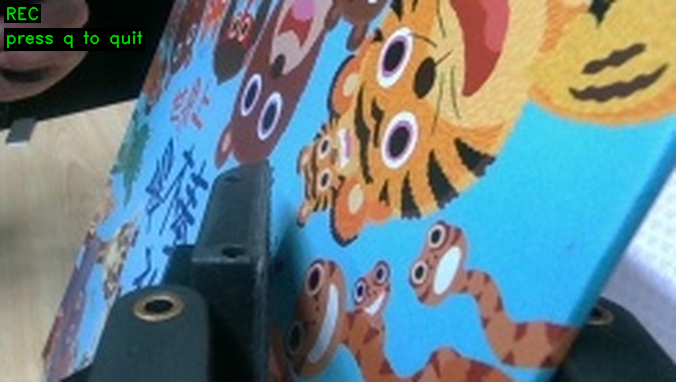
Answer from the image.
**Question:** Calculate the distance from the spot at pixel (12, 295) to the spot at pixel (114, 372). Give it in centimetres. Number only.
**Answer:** 35.7

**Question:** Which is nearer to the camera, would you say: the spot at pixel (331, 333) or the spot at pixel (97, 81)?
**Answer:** spot at pixel (331, 333)

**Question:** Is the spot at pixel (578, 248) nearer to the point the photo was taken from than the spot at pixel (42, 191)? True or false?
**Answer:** True.

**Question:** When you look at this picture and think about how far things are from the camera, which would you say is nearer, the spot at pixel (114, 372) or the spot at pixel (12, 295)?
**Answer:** spot at pixel (114, 372)

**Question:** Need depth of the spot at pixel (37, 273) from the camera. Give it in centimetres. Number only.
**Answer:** 37.7

